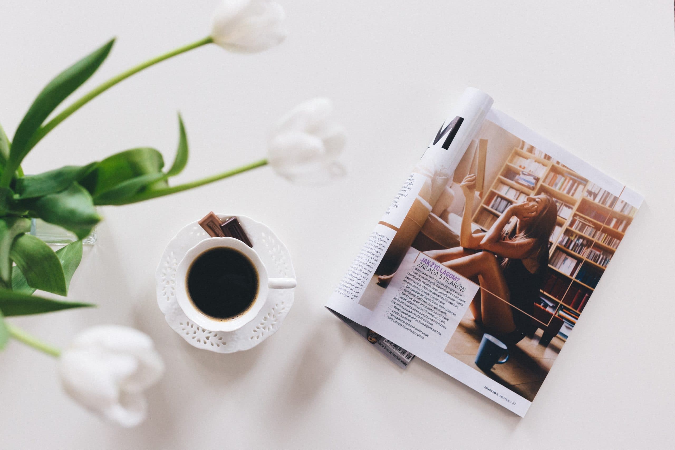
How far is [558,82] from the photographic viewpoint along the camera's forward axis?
69 centimetres

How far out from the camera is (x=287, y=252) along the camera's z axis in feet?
1.99

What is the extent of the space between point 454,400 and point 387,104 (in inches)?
17.2

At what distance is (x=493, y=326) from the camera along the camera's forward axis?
25.8 inches

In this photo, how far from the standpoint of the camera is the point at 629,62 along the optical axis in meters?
0.69

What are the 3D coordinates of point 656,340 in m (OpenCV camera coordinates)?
(0.48, 0.17, 0.69)

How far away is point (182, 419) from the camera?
62 centimetres

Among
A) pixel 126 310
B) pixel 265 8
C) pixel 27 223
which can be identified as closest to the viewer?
pixel 265 8

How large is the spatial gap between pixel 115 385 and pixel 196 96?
498mm

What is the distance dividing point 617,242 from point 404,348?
13.9 inches

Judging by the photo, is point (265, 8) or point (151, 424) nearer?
point (265, 8)

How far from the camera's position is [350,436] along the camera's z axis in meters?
0.64

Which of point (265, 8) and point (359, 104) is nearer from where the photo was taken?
point (265, 8)

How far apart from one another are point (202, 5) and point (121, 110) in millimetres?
185

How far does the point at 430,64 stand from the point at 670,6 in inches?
15.1

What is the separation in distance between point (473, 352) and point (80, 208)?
21.5 inches

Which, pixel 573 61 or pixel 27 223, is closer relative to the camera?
pixel 27 223

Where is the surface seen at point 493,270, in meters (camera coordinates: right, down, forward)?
(0.22, 0.06, 0.65)

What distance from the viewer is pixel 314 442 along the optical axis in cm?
64

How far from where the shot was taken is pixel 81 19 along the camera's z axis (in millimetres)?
623

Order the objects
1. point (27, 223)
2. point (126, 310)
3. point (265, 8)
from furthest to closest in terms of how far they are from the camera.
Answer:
1. point (126, 310)
2. point (27, 223)
3. point (265, 8)

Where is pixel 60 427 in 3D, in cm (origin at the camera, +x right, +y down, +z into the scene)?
(-36, 26, 60)

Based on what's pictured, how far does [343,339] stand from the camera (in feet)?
2.12
